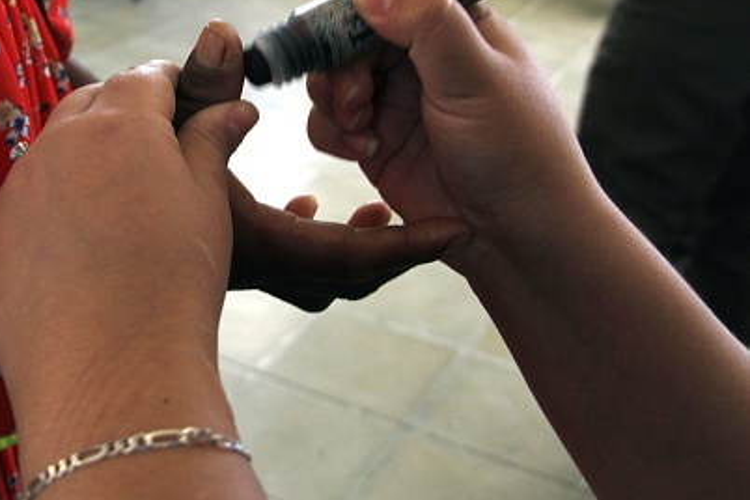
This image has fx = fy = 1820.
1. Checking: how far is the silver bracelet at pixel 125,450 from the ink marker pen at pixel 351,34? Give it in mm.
201 mm
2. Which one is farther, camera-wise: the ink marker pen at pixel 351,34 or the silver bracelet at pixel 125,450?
The ink marker pen
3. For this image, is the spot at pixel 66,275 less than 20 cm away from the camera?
No
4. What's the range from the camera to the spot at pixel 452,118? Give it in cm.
67 cm
